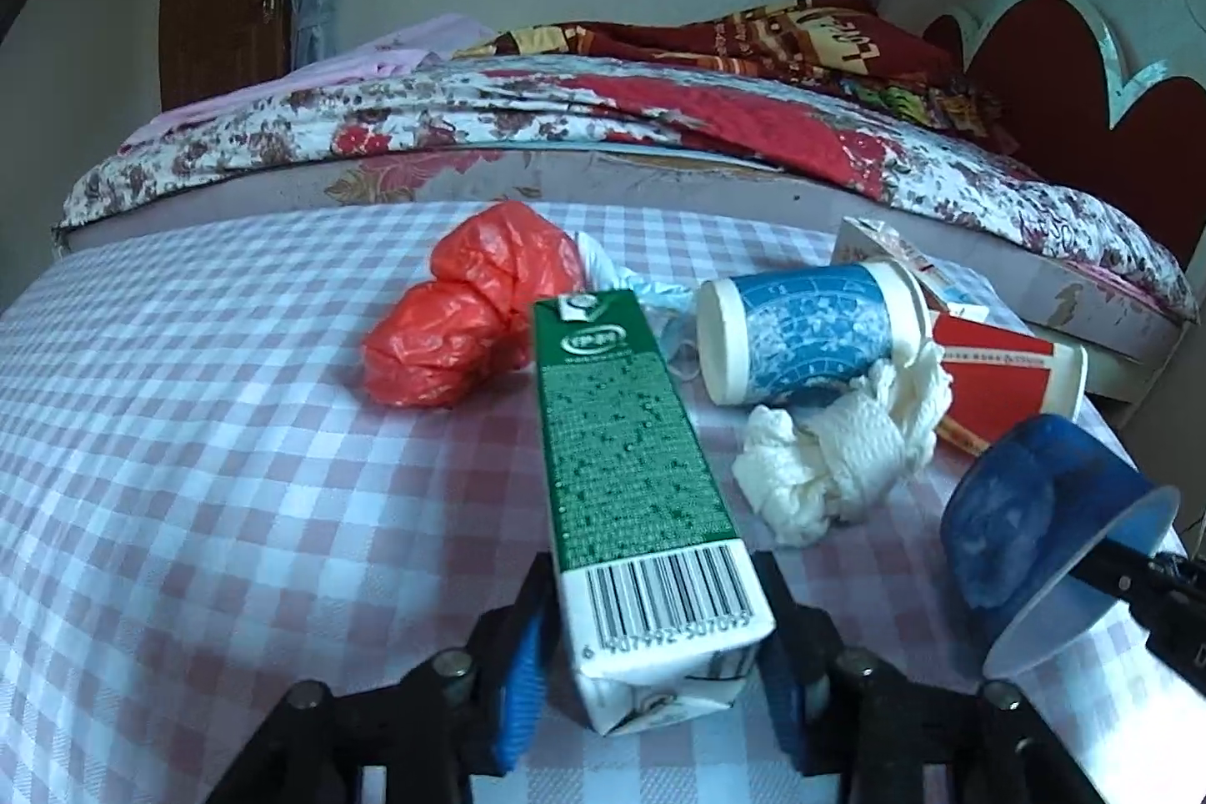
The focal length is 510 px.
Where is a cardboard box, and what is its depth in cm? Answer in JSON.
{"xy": [664, 610], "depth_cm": 8.9}
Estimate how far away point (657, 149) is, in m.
0.408
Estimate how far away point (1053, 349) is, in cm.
16.5
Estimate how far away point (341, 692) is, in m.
0.113
